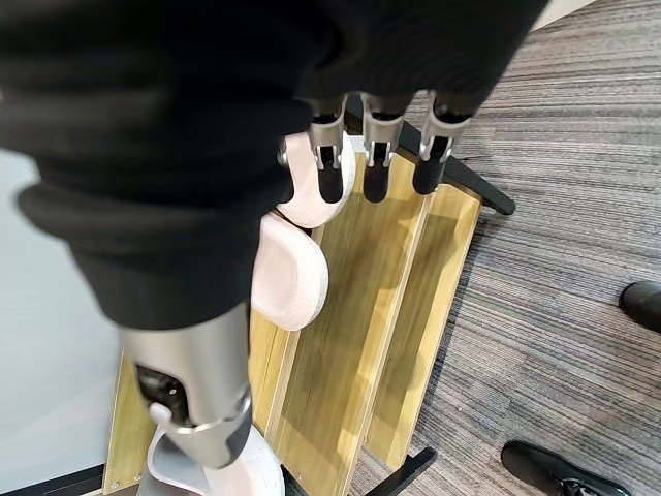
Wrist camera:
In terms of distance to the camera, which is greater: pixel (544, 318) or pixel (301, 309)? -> pixel (544, 318)
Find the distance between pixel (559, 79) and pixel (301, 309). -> 597 millimetres
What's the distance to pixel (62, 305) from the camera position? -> 383 millimetres
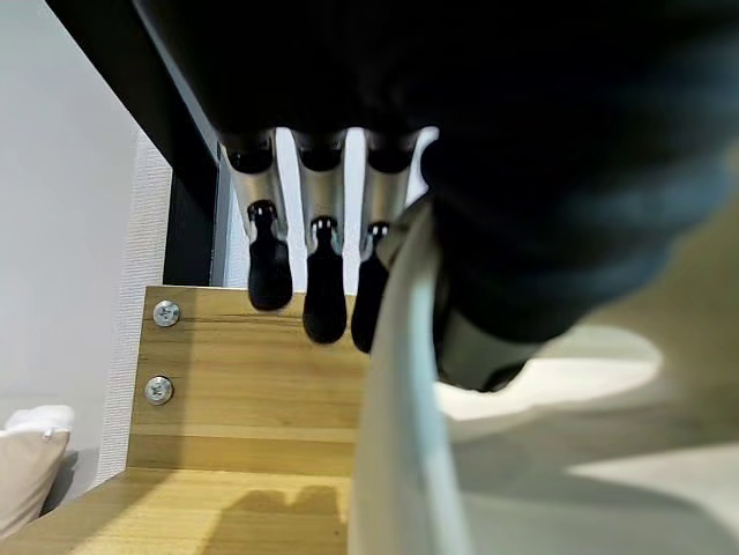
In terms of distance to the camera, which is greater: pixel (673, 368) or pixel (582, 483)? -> pixel (673, 368)
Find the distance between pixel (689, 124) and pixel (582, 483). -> 108 millimetres
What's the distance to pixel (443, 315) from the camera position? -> 64 millimetres
